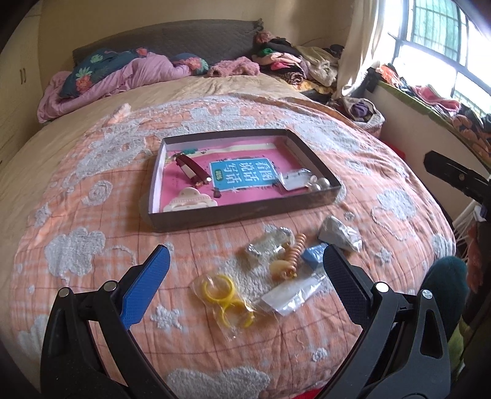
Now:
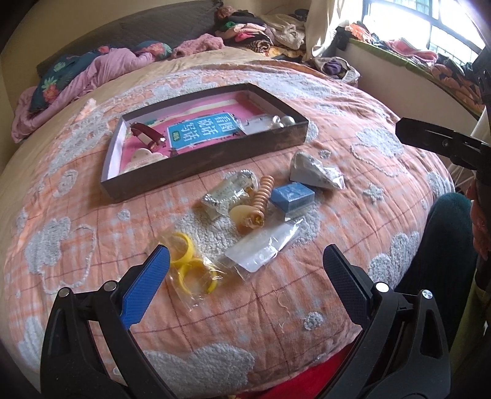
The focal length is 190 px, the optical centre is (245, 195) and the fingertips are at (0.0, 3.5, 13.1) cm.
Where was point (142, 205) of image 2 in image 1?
[186, 241]
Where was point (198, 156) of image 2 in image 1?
[244, 208]
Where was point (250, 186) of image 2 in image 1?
[287, 242]
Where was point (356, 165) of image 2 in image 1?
[373, 228]
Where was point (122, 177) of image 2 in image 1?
[171, 214]
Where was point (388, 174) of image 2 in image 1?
[399, 238]
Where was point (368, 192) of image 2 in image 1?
[378, 255]
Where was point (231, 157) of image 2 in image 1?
[271, 211]
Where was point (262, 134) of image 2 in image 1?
[301, 196]
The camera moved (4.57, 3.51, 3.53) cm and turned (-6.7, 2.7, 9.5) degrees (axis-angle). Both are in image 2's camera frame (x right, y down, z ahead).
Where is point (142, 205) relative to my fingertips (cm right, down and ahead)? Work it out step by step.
Match in image 1: (186, 241)
Lens distortion: too large to triangulate
Estimated depth ≈ 21.0 cm
Right of the camera ≈ -12.7 cm
Down from the camera ≈ 1.2 cm
Offset = (right, down, depth) - fingertips = (-12.7, 1.2, 21.0) - (0.0, 3.5, 13.1) = (-12.7, -2.3, 7.9) cm
Is that point where the fingertips would close? no
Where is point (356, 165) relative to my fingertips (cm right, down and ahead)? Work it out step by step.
Match in image 1: (373, 228)
Lens distortion: too large to triangulate
Estimated depth ≈ 25.3 cm
Right of the camera ≈ 17.1 cm
Down from the camera ≈ -4.7 cm
Offset = (right, down, depth) - fingertips = (17.1, -4.7, 25.3) - (0.0, 3.5, 13.1) = (17.1, -8.2, 12.2) cm
Is that point where the fingertips would close? no
